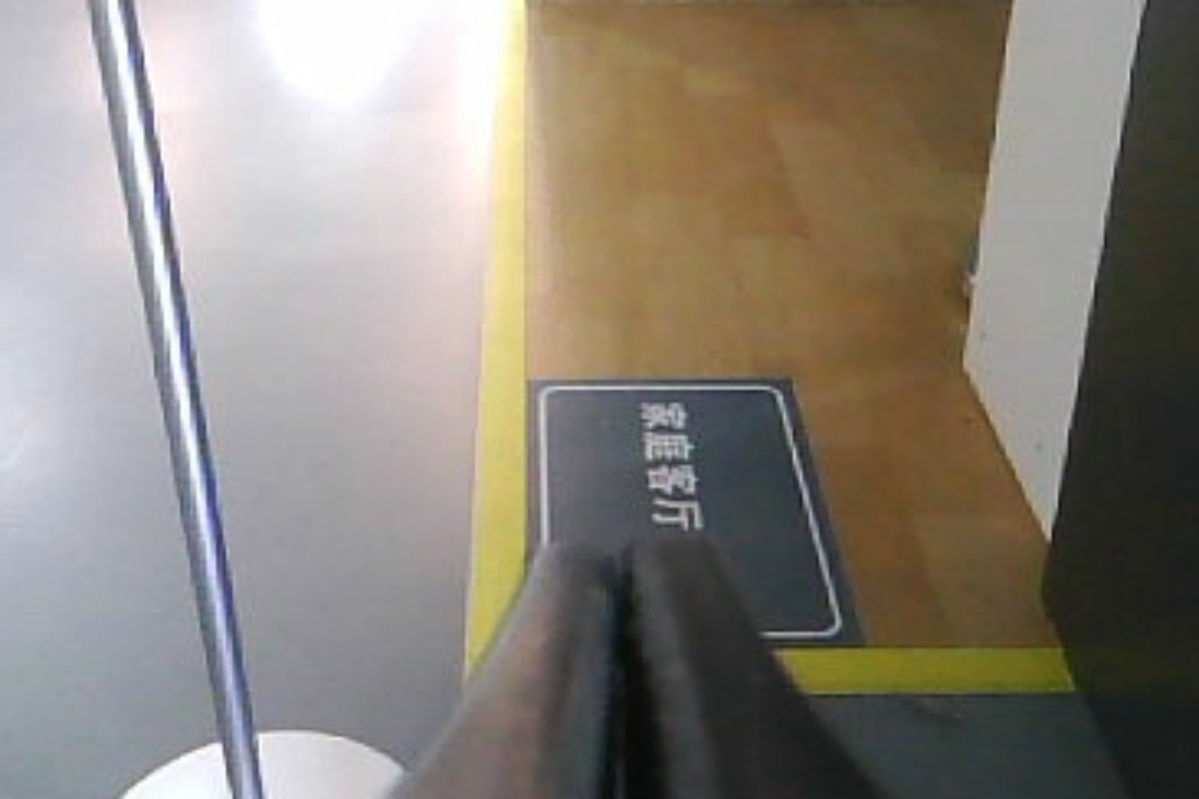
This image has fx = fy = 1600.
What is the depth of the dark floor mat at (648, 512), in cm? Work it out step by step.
Physical size ≈ 29.4 cm
Endpoints: (535, 512), (823, 512)
Apparent size = 823 − 535 = 288 px
Distance from the camera = focal length × physical size / apparent size = 1600 × 29.4 / 288 = 163.3 cm
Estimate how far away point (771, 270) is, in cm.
209.3
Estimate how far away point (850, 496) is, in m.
1.660
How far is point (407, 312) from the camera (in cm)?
200.3
